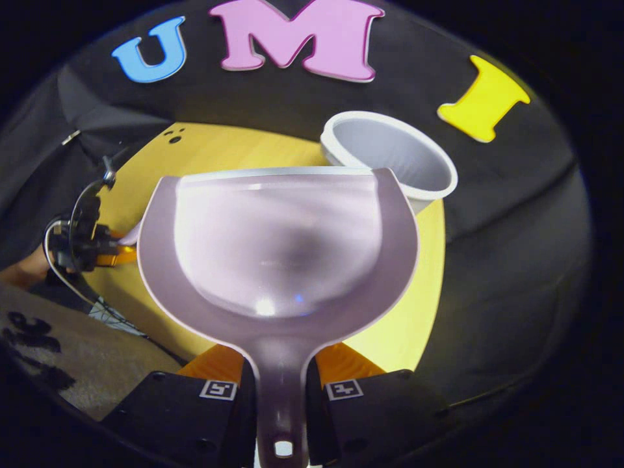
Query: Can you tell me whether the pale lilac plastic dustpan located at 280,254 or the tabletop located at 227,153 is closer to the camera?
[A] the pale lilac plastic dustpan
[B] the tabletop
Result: [A]
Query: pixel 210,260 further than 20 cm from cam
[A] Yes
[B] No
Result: [B]
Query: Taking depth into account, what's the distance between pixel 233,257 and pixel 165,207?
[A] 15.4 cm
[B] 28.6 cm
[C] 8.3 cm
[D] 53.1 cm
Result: [C]
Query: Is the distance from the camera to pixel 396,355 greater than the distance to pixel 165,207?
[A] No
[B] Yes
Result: [B]
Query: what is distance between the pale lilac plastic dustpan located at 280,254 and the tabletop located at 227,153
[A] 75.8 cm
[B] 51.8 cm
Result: [B]
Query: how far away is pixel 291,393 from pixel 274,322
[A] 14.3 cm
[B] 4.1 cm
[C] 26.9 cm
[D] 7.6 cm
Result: [D]
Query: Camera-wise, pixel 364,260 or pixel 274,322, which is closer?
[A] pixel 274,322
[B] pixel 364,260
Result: [A]
